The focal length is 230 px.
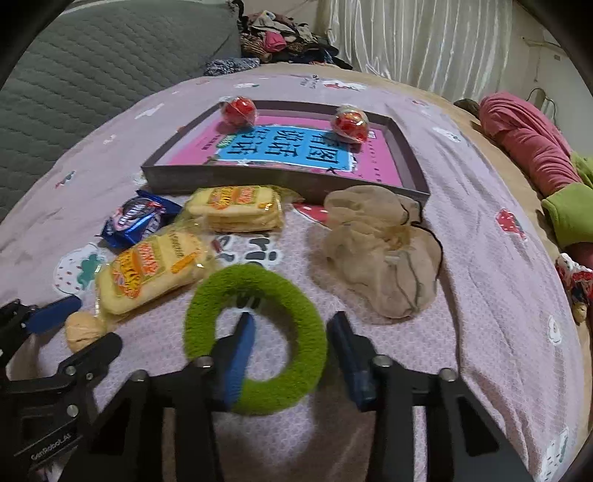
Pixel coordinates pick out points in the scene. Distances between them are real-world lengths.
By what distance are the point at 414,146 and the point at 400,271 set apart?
0.288 meters

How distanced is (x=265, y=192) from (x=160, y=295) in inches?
4.39

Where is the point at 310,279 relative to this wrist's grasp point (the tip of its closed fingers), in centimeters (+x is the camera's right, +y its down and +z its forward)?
(0.9, -2.4, 1.7)

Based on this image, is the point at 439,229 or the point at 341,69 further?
the point at 341,69

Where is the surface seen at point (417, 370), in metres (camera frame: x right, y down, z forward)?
(0.071, 0.064, 0.106)

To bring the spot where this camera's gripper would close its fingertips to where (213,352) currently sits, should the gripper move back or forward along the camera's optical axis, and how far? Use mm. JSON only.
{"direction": "back", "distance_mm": 45}

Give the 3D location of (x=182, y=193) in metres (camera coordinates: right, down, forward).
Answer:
(-0.119, -0.070, 0.214)

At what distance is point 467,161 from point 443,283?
1.057ft

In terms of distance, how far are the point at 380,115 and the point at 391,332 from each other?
13.77 inches

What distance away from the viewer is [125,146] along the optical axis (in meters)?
0.285

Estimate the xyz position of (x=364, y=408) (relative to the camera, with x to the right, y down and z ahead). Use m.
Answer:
(0.024, 0.052, 0.065)

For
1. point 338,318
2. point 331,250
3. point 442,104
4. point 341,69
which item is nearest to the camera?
point 338,318

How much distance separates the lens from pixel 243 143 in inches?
10.78

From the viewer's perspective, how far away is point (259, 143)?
0.274 m

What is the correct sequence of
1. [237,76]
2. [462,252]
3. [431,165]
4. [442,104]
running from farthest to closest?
1. [442,104]
2. [237,76]
3. [431,165]
4. [462,252]

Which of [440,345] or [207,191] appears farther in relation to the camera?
[207,191]

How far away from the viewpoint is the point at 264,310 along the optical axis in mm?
130

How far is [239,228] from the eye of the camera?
171 mm

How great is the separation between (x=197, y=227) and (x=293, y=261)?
0.072m

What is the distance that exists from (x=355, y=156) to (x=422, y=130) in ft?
0.782

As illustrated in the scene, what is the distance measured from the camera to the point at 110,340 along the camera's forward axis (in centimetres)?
10.4

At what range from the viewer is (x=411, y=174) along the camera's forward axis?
22.3cm

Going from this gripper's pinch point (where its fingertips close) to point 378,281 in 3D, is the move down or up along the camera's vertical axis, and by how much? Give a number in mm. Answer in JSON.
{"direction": "up", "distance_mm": 24}

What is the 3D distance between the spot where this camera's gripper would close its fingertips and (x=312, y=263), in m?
0.044

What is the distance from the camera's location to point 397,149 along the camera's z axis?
0.878 feet

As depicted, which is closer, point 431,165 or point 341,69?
point 431,165

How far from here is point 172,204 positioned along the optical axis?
0.192 meters
